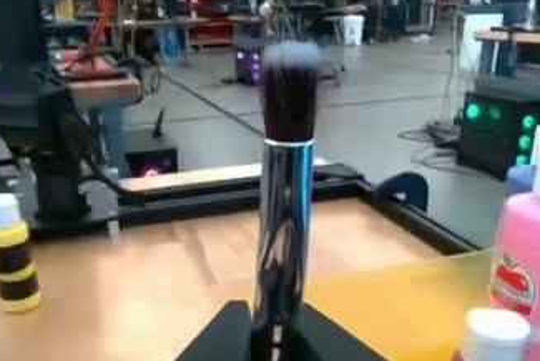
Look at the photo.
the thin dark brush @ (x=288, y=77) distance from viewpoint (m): 0.077
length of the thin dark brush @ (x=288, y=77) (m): 0.014
